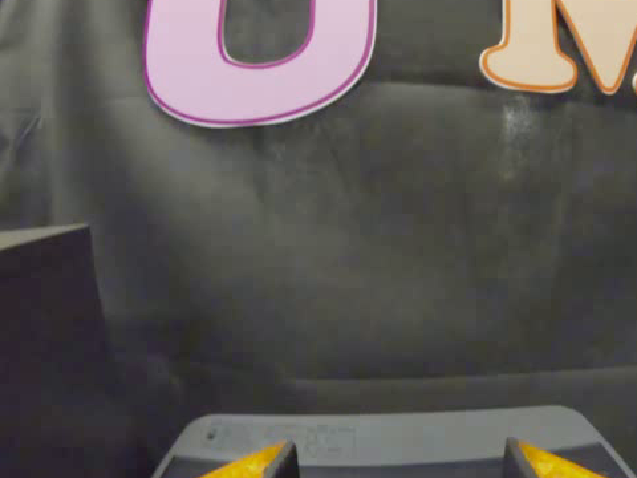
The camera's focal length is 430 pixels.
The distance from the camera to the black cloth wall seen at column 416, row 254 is 45 cm.
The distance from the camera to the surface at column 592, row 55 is 38 cm.
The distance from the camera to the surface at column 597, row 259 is 42 cm.
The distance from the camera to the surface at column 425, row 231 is 44 cm.
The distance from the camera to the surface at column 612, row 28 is 36 cm.
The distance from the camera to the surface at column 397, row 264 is 45 cm.
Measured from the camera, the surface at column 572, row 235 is 42 cm away.
